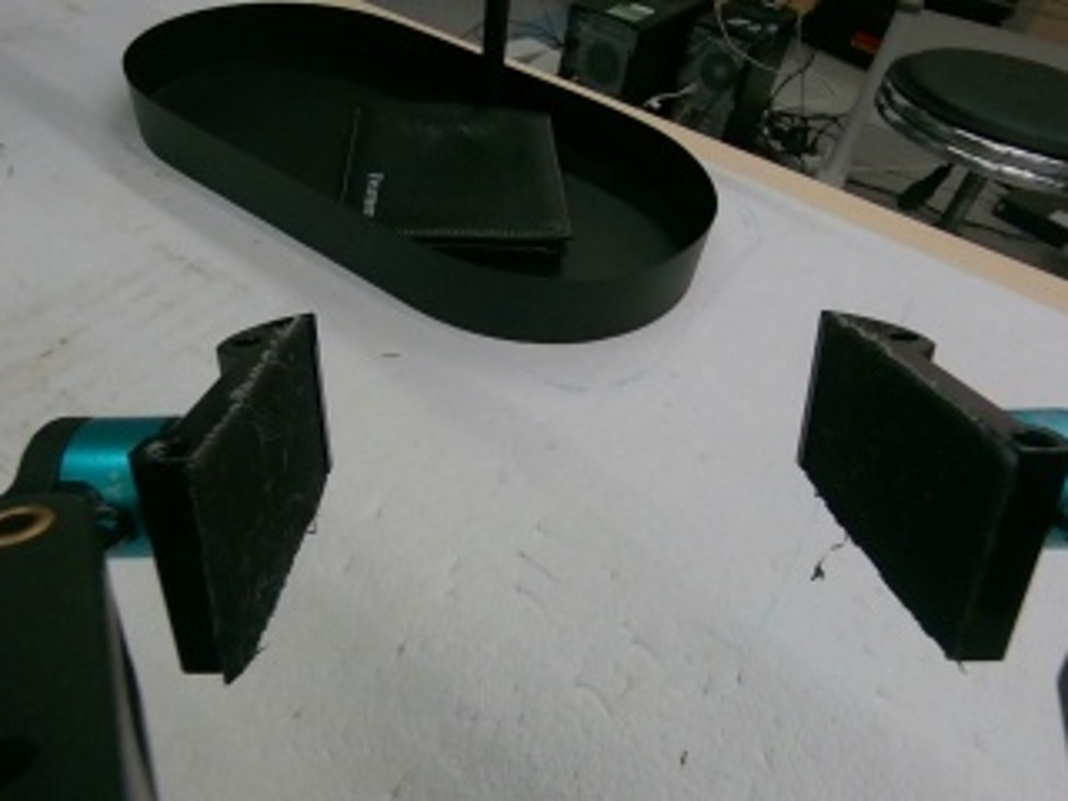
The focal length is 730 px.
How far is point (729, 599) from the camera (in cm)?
20.2
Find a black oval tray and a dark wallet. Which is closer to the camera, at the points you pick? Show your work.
Black oval tray: pixel (255, 75), depth ~ 39.9 cm
Dark wallet: pixel (452, 165), depth ~ 32.1 cm
Compare the depths: 32.1 < 39.9
Closer to the camera: dark wallet
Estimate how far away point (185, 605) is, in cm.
7.7
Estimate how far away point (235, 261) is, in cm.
28.3
